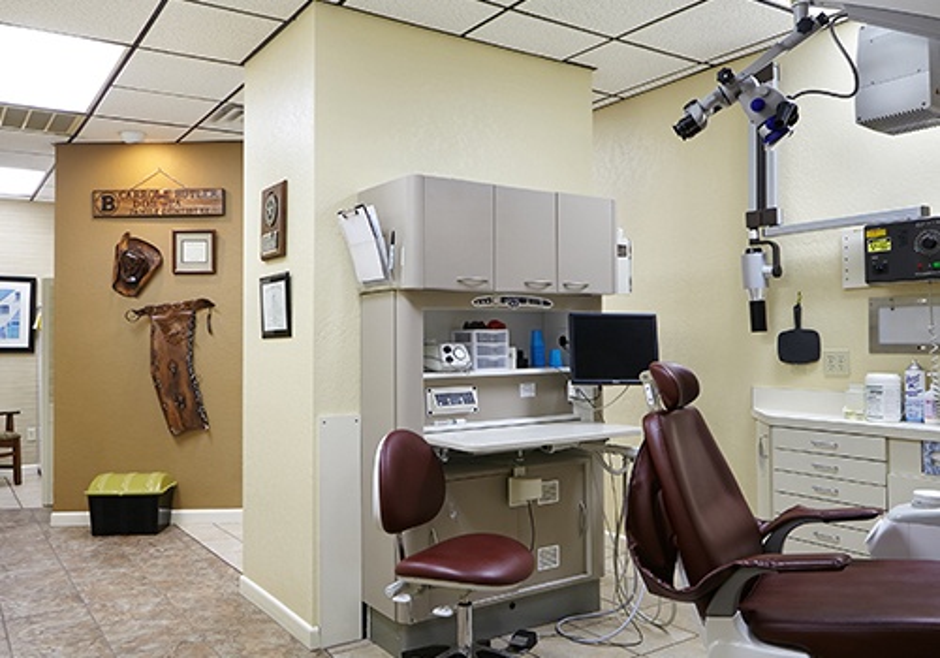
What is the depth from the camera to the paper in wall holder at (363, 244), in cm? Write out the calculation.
Opposite edges: (357, 204), (381, 283)
Real size across the line of sight ~ 35.0 cm
Apparent size = sqrt((381 - 357)**2 + (283 - 204)**2) = 83 px
Focal length ~ 790 px
Depth = focal length * real size / apparent size = 790 * 35.0 / 83 = 333.1 cm
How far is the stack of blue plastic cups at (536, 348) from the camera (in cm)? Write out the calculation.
Opposite edges: (538, 329), (538, 367)
Real size across the line of sight ~ 19.1 cm
Apparent size = 367 - 329 = 38 px
Depth = focal length * real size / apparent size = 790 * 19.1 / 38 = 397.1 cm
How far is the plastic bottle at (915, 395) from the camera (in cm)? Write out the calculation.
Opposite edges: (915, 360), (913, 422)
Real size across the line of sight ~ 27.1 cm
Apparent size = sqrt((915 - 913)**2 + (422 - 360)**2) = 62 px
Depth = focal length * real size / apparent size = 790 * 27.1 / 62 = 345.3 cm
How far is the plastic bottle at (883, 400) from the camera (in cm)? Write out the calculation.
Opposite edges: (883, 372), (883, 421)
Real size across the line of sight ~ 21.6 cm
Apparent size = 421 - 372 = 49 px
Depth = focal length * real size / apparent size = 790 * 21.6 / 49 = 348.2 cm
